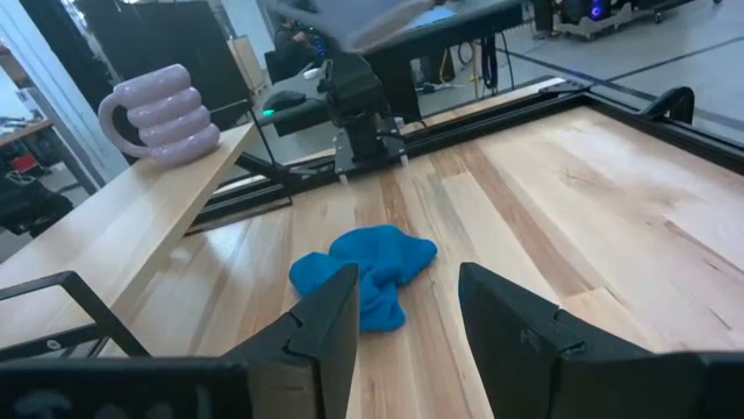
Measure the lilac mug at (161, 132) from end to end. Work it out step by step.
Actual span ≈ 10.3 cm
Endpoints: (135, 79), (177, 164)
Span in pixels = √((177 − 135)² + (164 − 79)²) = 95 px
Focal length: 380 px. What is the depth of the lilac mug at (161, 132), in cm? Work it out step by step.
Depth = focal length × actual span ÷ span in pixels = 380 × 10.3 ÷ 95 = 41.2 cm
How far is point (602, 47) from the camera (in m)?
3.644
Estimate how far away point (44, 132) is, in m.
3.491
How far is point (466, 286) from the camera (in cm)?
9.7
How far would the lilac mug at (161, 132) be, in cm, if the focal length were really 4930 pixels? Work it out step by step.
Depth = focal length × actual span ÷ span in pixels = 4930 × 10.3 ÷ 95 = 534.5 cm
